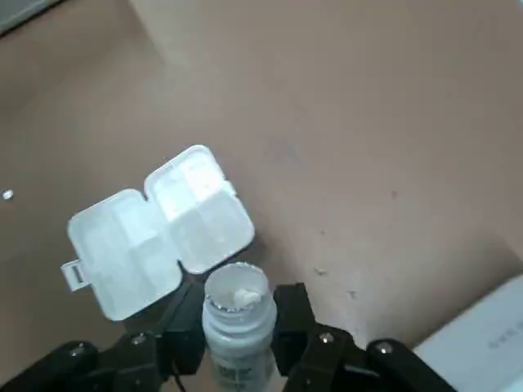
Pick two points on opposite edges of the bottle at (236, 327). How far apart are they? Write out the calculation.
True size: about 2.6 cm
Endpoints: (203, 327), (273, 327)
Size in the image = 273 - 203 = 70 px
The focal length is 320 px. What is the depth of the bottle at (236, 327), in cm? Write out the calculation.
Distance from the camera = focal length * true size / size in the image = 320 * 2.6 / 70 = 11.9 cm
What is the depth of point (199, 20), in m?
0.355
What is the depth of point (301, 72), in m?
0.333
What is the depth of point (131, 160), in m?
0.330
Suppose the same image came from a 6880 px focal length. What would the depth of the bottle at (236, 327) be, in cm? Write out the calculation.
Distance from the camera = focal length * true size / size in the image = 6880 * 2.6 / 70 = 255.5 cm
